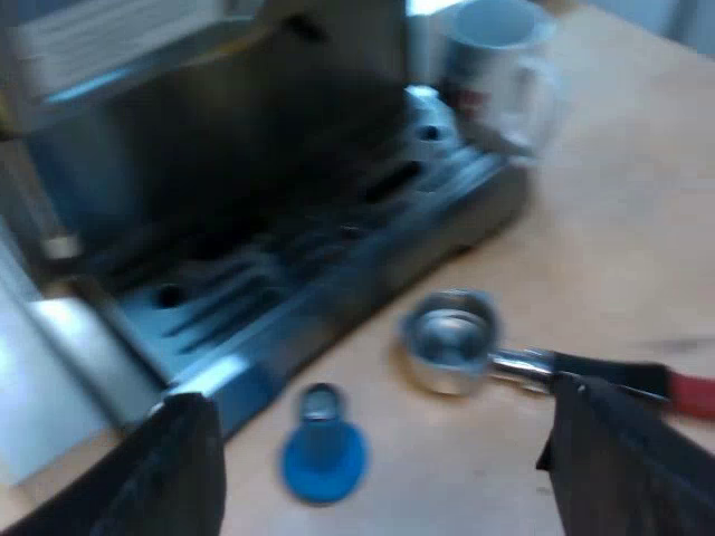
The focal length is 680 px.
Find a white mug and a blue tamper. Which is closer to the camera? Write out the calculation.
White mug: at (497, 67), depth ~ 51.2 cm
Blue tamper: at (323, 447), depth ~ 35.1 cm
Comparison: 35.1 < 51.2
Answer: blue tamper
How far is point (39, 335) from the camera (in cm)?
39.4
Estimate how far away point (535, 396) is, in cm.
42.0
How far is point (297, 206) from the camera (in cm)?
45.4
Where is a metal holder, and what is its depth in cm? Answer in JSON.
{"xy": [451, 341], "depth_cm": 42.5}
